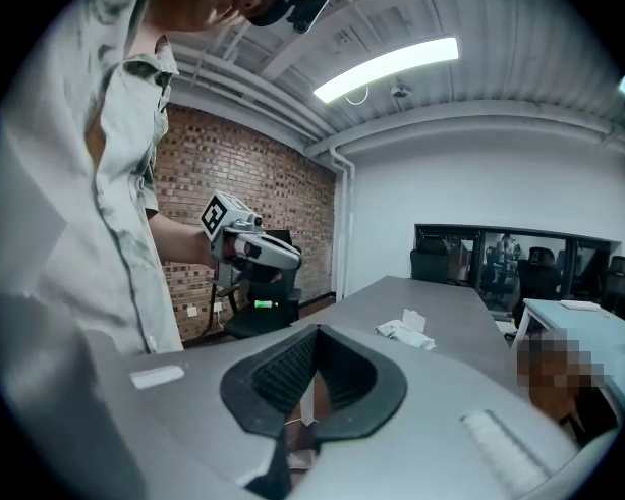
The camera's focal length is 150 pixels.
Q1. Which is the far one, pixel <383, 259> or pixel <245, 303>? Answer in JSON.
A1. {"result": "pixel <383, 259>"}

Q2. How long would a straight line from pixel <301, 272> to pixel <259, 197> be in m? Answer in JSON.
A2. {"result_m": 1.17}

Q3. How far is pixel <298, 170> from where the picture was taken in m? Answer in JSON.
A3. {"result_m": 2.02}

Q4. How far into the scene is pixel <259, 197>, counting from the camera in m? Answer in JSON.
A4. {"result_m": 1.63}

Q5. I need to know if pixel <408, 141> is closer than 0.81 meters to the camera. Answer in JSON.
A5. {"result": false}

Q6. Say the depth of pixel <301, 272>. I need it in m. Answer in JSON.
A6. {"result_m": 2.21}

